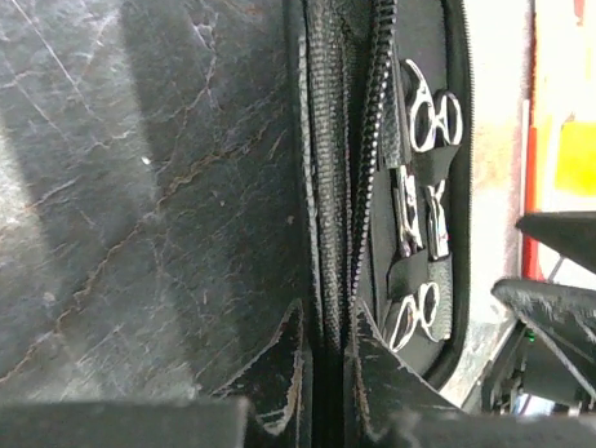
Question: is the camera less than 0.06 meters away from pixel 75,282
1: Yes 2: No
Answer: 2

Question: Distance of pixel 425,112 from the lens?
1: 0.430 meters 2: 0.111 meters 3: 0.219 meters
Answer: 3

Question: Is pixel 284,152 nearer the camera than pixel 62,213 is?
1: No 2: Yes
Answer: 1

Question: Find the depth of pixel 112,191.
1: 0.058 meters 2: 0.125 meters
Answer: 2

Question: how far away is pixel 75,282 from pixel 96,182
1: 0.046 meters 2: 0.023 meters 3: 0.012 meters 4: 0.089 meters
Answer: 2

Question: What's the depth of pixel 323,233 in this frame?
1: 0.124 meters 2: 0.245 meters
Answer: 1

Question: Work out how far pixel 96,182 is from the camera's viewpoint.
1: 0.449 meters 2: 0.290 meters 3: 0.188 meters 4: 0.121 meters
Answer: 4

